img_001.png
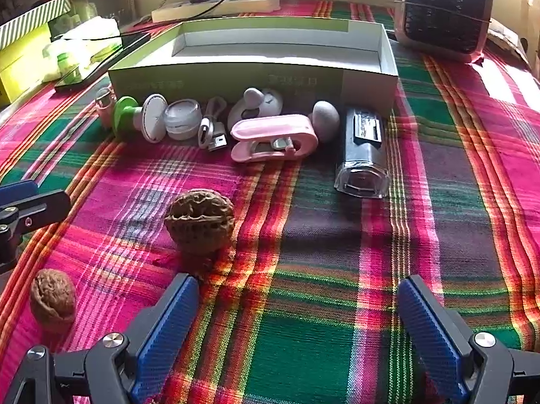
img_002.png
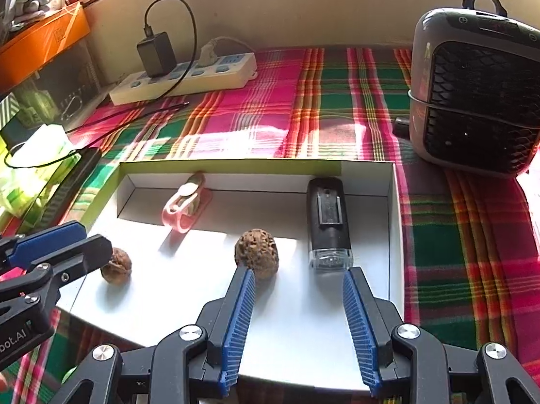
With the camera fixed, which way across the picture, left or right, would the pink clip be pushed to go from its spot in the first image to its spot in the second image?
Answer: left
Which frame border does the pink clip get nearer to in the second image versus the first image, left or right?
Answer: left
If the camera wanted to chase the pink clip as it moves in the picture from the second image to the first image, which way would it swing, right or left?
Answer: right
